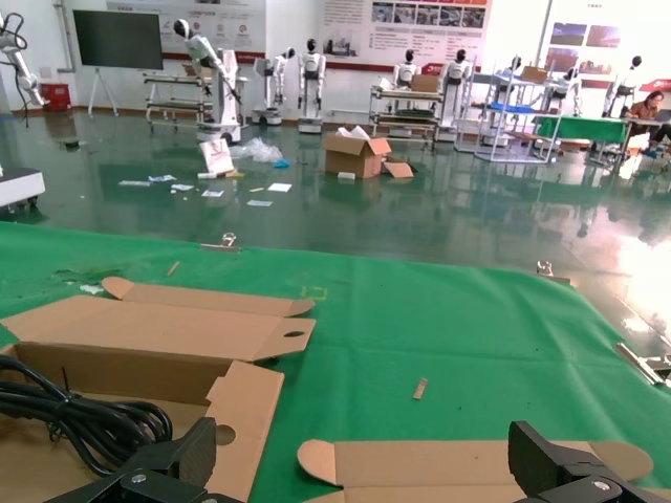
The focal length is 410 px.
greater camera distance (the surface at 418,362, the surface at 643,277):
the surface at 643,277
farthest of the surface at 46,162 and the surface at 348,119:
the surface at 348,119
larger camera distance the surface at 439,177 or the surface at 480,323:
the surface at 439,177
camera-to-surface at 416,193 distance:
3.8m
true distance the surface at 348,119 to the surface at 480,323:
5.8m
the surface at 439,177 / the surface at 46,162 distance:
3.8m
